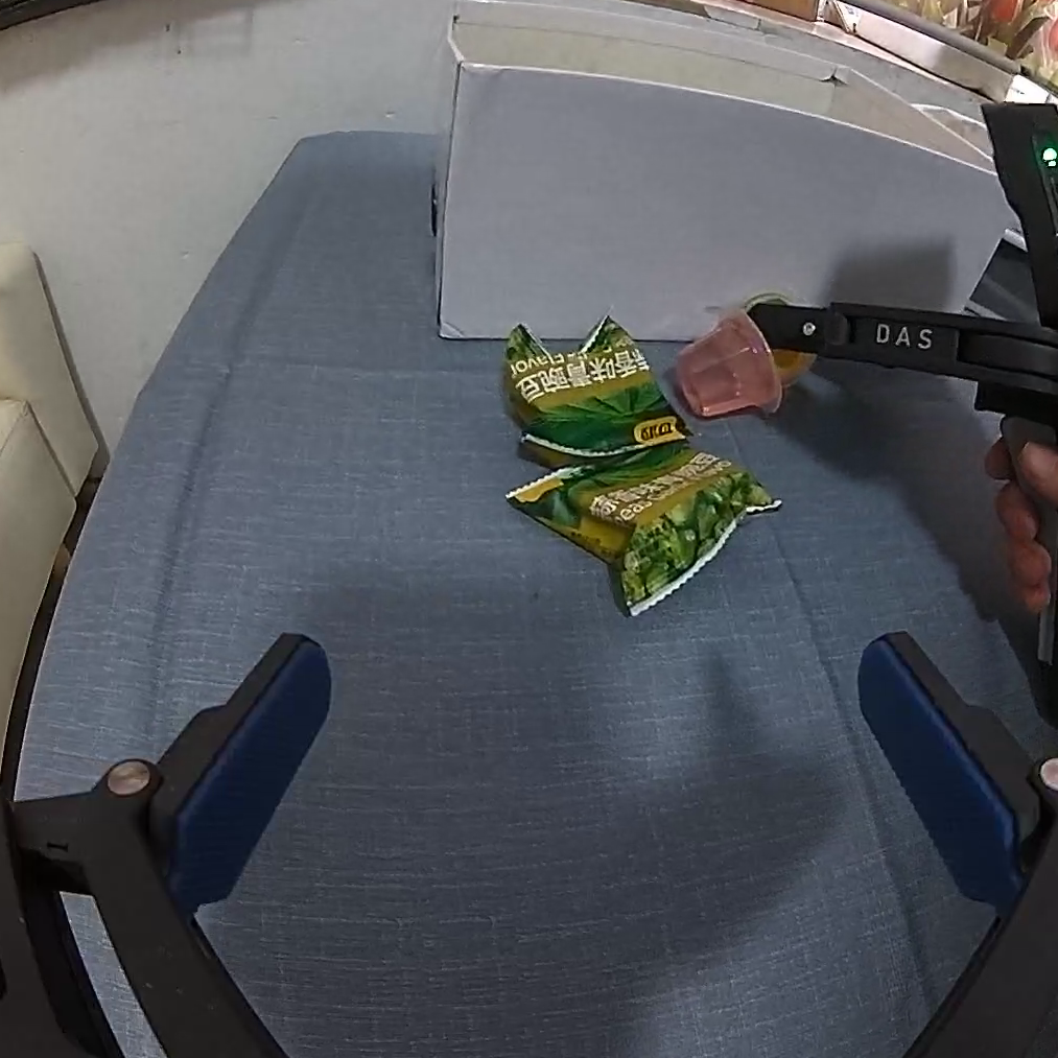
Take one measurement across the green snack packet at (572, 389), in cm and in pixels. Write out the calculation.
Physical size ≈ 5.1 cm
Opposite edges: (513, 405), (649, 370)
Apparent size = √((649 - 513)² + (405 - 370)²) = 140 px
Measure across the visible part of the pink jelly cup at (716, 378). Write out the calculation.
Physical size ≈ 4.0 cm
Opposite edges: (683, 395), (771, 351)
Apparent size = √((771 - 683)² + (395 - 351)²) = 98 px
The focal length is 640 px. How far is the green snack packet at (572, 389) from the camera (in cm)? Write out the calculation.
Depth = focal length × physical size / apparent size = 640 × 5.1 / 140 = 23.3 cm
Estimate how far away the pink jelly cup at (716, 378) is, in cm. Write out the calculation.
Depth = focal length × physical size / apparent size = 640 × 4.0 / 98 = 26.1 cm
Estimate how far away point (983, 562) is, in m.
0.238
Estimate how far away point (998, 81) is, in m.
0.587
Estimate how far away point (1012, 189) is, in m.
0.164
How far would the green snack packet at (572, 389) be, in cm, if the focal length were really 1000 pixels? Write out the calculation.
Depth = focal length × physical size / apparent size = 1000 × 5.1 / 140 = 36.4 cm
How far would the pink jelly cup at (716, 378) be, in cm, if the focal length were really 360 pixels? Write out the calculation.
Depth = focal length × physical size / apparent size = 360 × 4.0 / 98 = 14.7 cm
